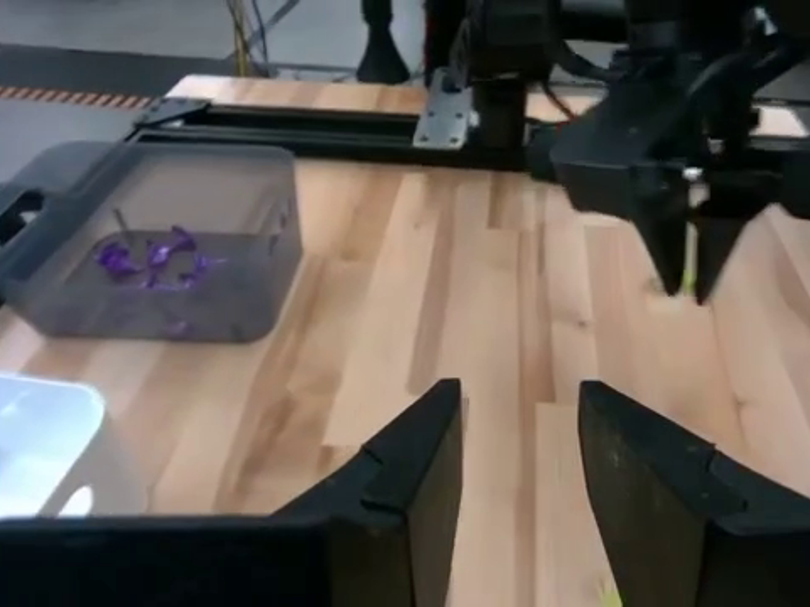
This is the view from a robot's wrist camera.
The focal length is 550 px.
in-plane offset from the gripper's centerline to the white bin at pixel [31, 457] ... 26.6 cm left, 13.2 cm down.
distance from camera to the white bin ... 31.2 cm.
